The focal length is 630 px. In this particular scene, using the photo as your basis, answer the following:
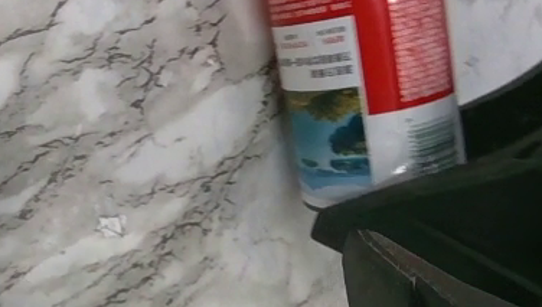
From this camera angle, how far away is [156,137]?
8.74 inches

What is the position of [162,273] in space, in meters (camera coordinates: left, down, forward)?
(0.041, 0.044, 0.226)

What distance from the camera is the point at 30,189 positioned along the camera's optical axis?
0.621 ft

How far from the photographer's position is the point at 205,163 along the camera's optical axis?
238 millimetres

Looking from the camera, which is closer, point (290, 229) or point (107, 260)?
point (107, 260)

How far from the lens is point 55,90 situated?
194mm

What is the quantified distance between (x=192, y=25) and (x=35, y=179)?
0.083 m

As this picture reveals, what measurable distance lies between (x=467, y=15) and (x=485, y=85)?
0.145 feet

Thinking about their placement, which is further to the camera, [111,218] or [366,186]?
[366,186]

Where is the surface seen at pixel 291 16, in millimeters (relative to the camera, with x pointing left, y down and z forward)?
(-7, -49, 229)

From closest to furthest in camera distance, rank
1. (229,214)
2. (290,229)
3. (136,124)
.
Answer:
(136,124) < (229,214) < (290,229)

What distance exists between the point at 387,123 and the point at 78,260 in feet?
0.381

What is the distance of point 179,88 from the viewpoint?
22.9cm

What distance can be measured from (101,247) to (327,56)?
0.103 metres

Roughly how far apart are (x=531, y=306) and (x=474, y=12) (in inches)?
8.29

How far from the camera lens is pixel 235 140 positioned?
24.9 centimetres

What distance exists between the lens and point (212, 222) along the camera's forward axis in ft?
0.796

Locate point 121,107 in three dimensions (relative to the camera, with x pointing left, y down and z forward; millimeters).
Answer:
(52, -16, 212)

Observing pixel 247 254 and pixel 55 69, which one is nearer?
pixel 55 69

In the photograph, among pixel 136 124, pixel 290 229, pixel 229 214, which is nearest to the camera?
pixel 136 124

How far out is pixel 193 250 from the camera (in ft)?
0.775

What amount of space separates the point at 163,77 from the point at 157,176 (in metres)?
0.036

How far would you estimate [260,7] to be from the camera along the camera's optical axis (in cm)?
25.5
